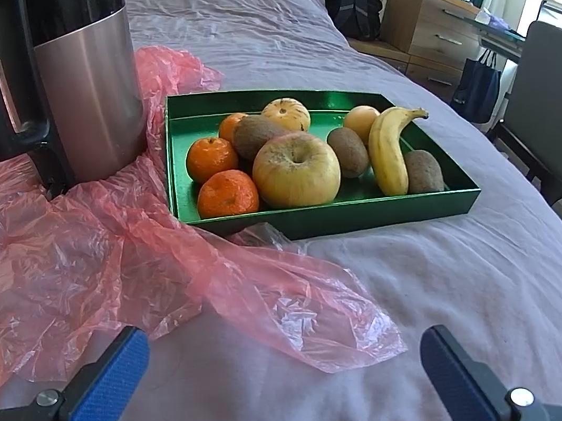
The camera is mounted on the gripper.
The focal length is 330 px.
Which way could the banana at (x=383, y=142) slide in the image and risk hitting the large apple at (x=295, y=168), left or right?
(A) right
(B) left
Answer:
B
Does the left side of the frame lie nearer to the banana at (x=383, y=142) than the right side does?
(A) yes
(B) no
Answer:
B
